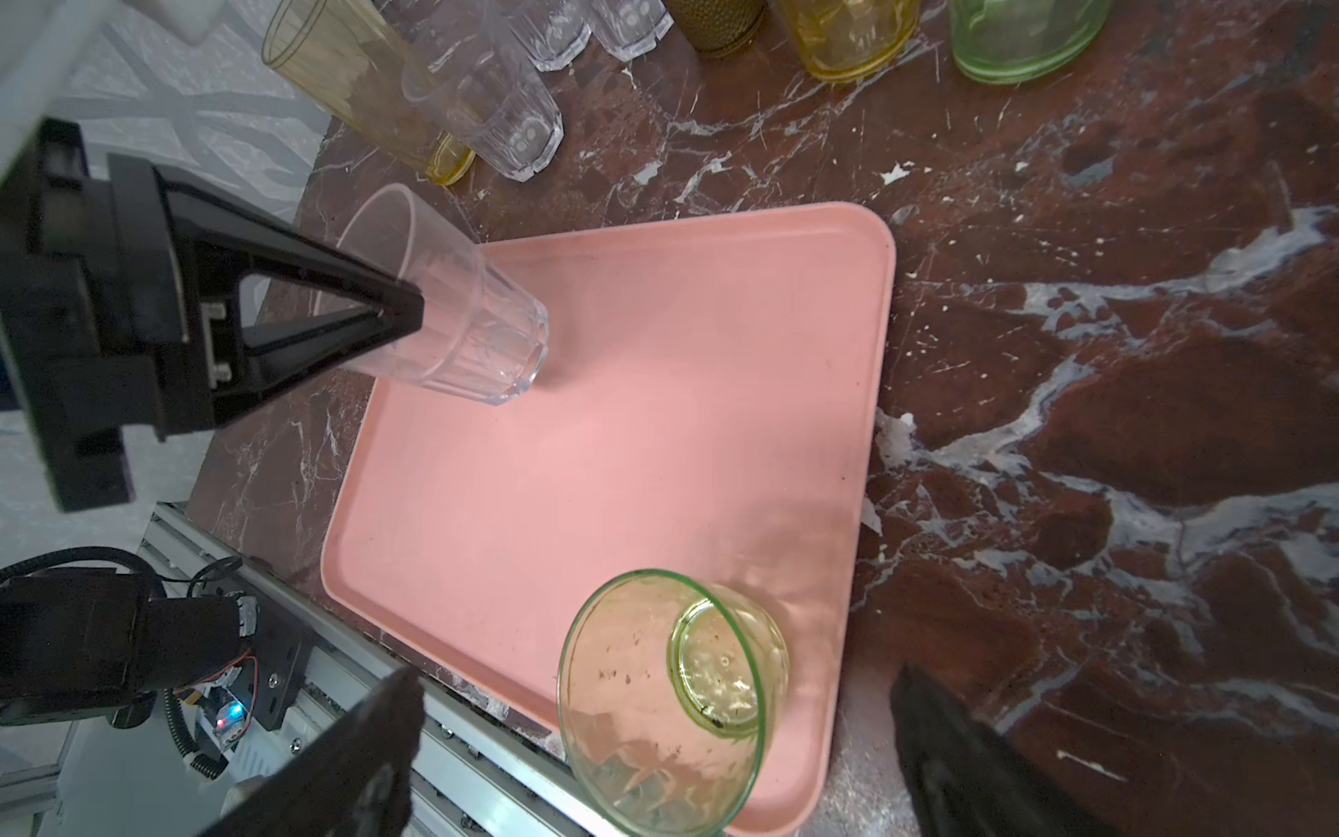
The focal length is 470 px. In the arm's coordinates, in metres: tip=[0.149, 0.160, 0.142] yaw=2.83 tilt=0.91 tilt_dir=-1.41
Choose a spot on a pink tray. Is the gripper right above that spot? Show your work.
Pink tray: pixel (681, 448)
Going straight down, the gripper lands at: (747, 653)
Gap right in the picture ~ -0.054 m
Gap up in the picture ~ 0.084 m
Picture right, in the arm's axes = (cos(yaw), sin(yaw)) = (cos(2.83), sin(2.83)) = (-0.952, 0.307)
Picture up, in the arm's axes = (-sin(yaw), cos(yaw)) = (-0.307, -0.952)
Move = gap right * picture right + gap up * picture up = -0.054 * (-0.952, 0.307) + 0.084 * (-0.307, -0.952) = (0.026, -0.097) m
New position = tip + move = (0.149, 0.160) + (0.026, -0.097) = (0.175, 0.063) m
Length of the move = sqrt(0.026**2 + (-0.097)**2) = 0.100 m
Lined up (within 0.02 m)? 0.100 >= 0.02, so no
